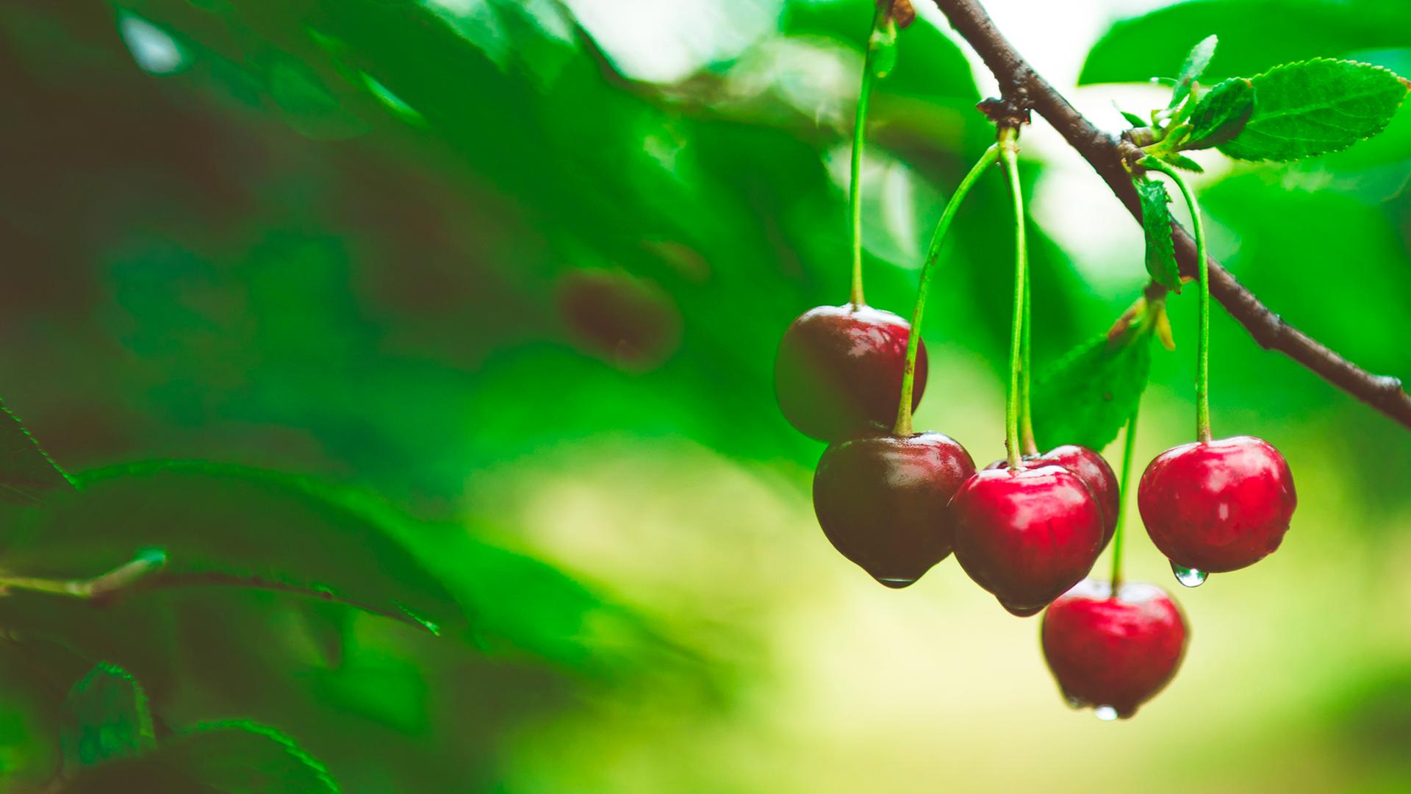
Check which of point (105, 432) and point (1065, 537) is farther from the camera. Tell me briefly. Point (105, 432) is the more distant one.
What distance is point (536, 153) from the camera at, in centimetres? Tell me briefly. Around 22.2 centimetres.
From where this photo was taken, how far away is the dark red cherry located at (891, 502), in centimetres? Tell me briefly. The depth is 18.0 centimetres.
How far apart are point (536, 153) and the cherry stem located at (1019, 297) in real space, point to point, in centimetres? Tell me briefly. They're about 8.4 centimetres apart.
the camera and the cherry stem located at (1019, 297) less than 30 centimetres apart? yes
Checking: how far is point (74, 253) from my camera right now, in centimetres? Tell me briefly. 26.0 centimetres or so.
